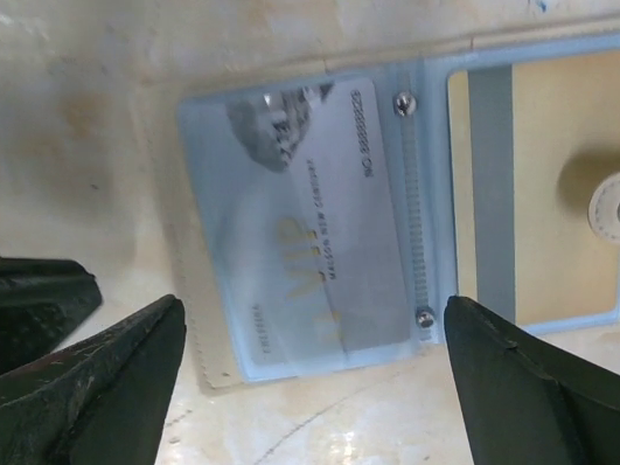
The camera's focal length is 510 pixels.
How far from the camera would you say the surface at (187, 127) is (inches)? about 6.1 inches
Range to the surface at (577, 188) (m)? about 0.159 metres
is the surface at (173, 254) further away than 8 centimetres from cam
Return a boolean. true
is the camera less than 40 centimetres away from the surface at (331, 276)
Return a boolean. true
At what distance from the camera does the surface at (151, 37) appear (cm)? about 14.7 centimetres
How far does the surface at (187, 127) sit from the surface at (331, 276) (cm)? about 6.7 centimetres
